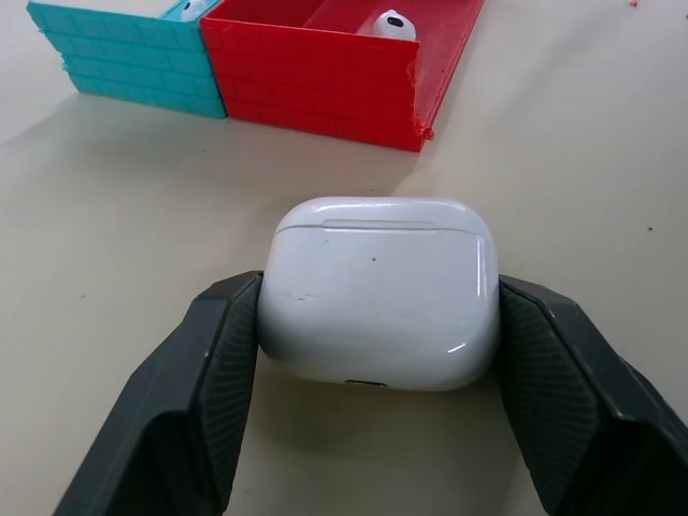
- Can you tell how far the white case near (378,284) is from the camera? Roughly is fine.
- around 84 mm
- Compare the depth of point (459,155) and point (187,120); which is closer to the camera?
- point (459,155)
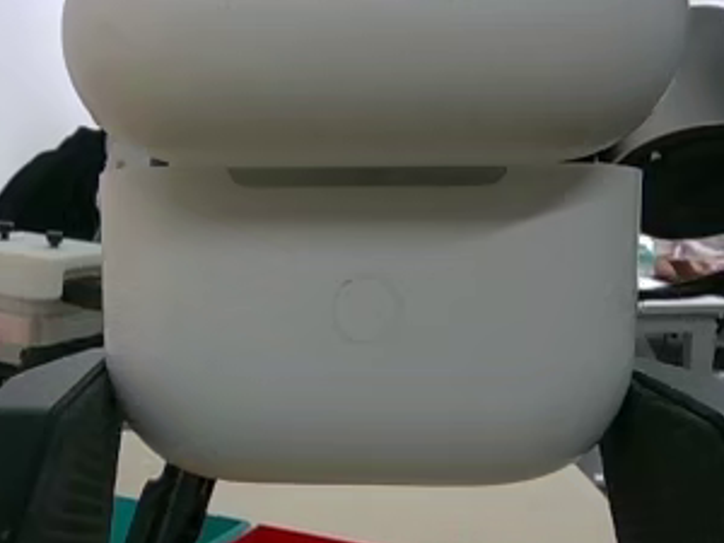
- Can you tell how far point (104,486) is from the camera? Roughly is fine.
- around 87 mm
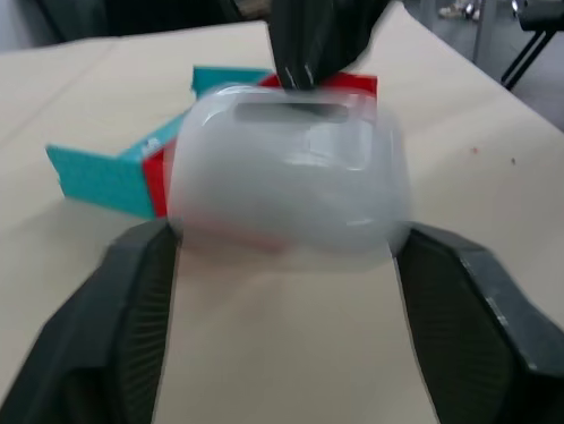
- Can you tell how far point (168,312) is from the camera? Roughly is fine.
- around 87 mm
